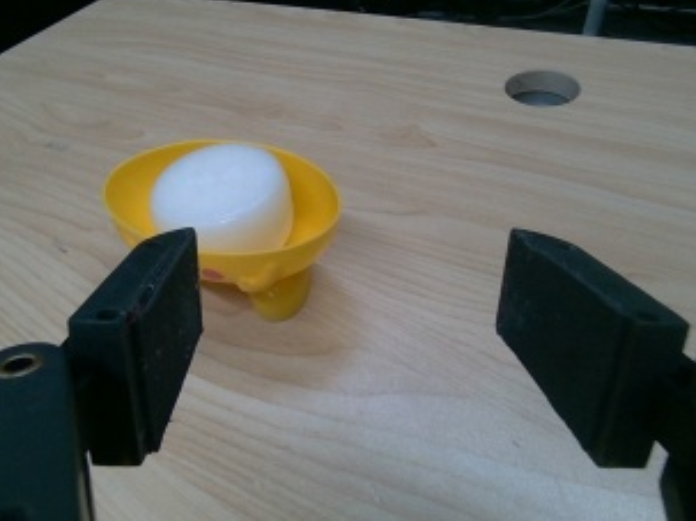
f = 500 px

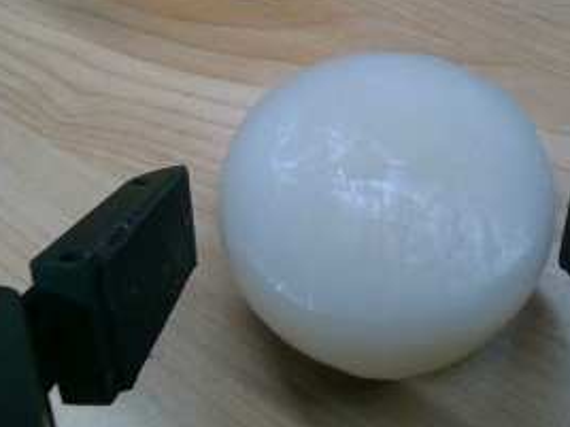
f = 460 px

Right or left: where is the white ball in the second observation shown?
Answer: Right.
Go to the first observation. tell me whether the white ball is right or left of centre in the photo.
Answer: Left.
